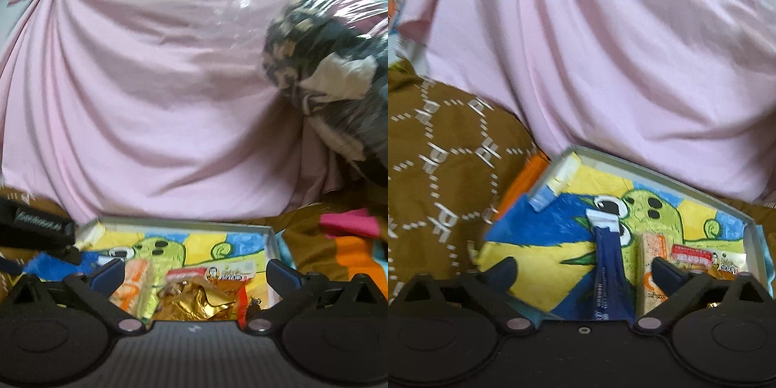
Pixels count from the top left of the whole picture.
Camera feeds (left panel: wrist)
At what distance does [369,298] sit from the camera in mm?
59

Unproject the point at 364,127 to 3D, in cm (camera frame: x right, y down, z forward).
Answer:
(24.1, -9.9, 23.8)

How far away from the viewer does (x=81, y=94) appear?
45.7cm

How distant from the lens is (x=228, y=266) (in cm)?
29.5

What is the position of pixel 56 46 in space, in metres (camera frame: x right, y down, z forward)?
(-0.395, -0.432, 0.436)

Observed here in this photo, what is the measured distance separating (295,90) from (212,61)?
0.754ft

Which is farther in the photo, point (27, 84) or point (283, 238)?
point (27, 84)

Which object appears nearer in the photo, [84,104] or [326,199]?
[326,199]

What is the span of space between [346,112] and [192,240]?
1.086ft

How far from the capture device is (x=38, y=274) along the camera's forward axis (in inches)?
10.38

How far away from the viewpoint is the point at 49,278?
0.909 ft

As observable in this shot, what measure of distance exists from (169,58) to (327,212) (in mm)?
465

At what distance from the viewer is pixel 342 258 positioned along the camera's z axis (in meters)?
0.233

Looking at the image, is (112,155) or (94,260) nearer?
(94,260)

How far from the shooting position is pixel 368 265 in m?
0.213

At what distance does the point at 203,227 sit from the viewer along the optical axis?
0.392 m

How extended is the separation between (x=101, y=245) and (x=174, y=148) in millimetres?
240
